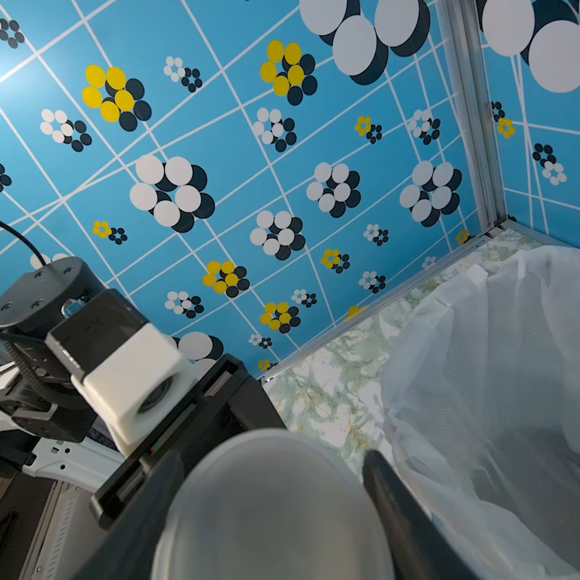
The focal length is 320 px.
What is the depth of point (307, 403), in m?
0.64
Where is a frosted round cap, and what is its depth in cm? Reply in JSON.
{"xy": [271, 516], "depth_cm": 7.7}
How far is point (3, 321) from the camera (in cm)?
18.4
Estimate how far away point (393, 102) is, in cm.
58.6
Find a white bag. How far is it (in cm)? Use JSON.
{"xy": [546, 372], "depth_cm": 34.1}
